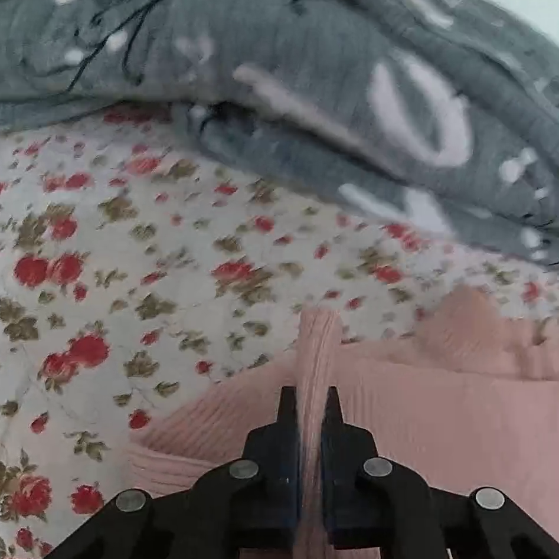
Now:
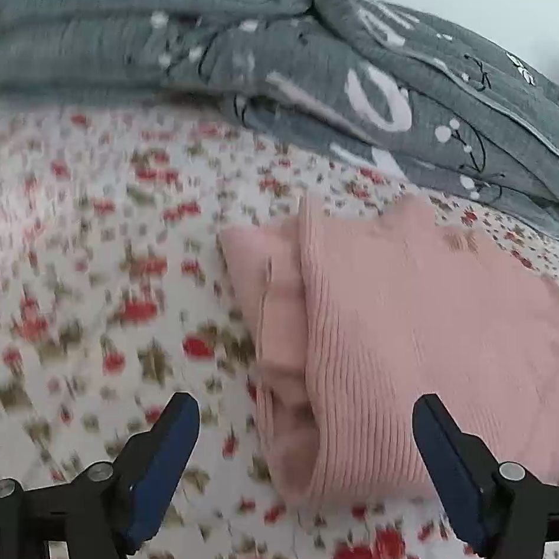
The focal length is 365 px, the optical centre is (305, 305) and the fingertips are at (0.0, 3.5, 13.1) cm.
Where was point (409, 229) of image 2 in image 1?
[468, 356]
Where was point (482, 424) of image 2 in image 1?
out of view
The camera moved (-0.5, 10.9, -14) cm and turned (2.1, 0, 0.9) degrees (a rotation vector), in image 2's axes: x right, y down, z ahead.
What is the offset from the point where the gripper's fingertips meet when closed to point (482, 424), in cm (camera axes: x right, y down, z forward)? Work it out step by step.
In image 1: out of view, so can't triangulate
Depth ≈ 20.2 cm
Right of the camera ≈ 11.2 cm
Down from the camera ≈ 7.5 cm
From the fingertips = (right, down, depth) - fingertips = (11.2, 7.5, 20.2) - (0.0, 3.5, 13.1) = (11.2, 4.0, 7.1) cm
If I closed now, would that point be between the fingertips? no
